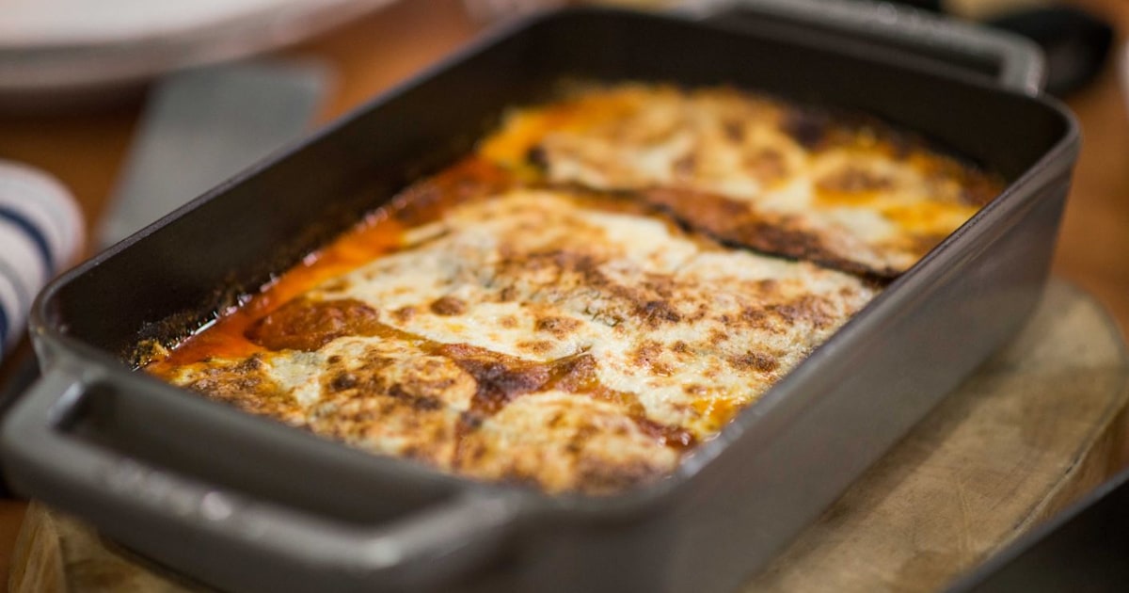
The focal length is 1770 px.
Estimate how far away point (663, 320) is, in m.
0.546
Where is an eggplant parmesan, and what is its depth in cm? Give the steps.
Position in the image: (586, 288)
Edges: (159, 376), (978, 173)
Apparent size = sqrt((978 - 159)**2 + (376 - 173)**2) = 844 px
True size ~ 27.0 cm
Distance from the camera = focal length * true size / apparent size = 1770 * 27.0 / 844 = 56.6 cm
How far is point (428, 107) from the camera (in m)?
0.635
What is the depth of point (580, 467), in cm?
47.9
